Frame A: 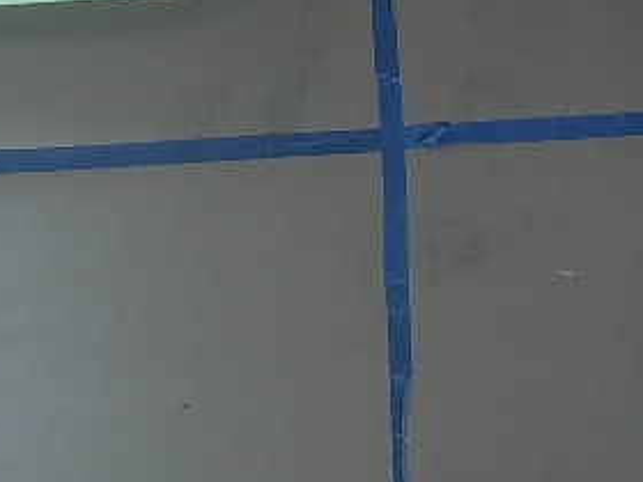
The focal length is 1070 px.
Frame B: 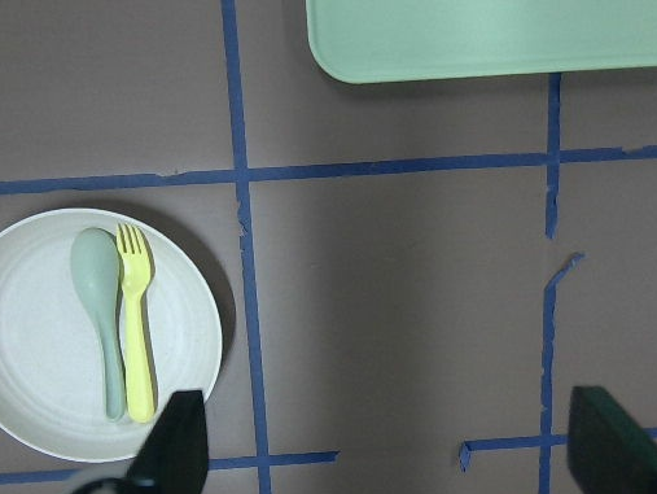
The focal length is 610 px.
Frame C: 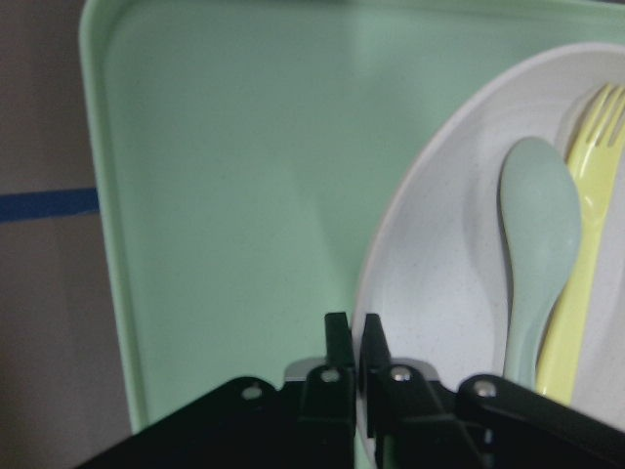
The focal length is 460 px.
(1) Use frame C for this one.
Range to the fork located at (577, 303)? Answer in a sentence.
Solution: The distance between the lens and the fork located at (577, 303) is 0.201 metres.
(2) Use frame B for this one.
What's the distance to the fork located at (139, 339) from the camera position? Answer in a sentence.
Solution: The z-distance from the camera to the fork located at (139, 339) is 0.474 metres.
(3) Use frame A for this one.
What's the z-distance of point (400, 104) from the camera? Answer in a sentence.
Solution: The z-distance from the camera to point (400, 104) is 0.447 metres.
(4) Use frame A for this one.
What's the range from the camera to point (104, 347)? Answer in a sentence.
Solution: Point (104, 347) lies at roughly 0.455 metres from the camera.
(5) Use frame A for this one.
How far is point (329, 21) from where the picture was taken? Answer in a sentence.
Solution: The range from the camera to point (329, 21) is 0.440 metres.
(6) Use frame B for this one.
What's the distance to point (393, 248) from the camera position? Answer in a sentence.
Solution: Point (393, 248) is at a depth of 0.476 metres.
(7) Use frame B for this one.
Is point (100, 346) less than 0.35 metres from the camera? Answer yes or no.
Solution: no
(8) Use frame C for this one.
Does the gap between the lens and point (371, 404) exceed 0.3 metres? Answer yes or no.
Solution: no
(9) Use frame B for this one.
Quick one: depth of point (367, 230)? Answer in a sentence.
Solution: The distance between the lens and point (367, 230) is 0.472 metres.
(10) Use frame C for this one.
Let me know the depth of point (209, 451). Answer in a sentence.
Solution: Along the camera's viewing axis, point (209, 451) is 0.093 metres out.
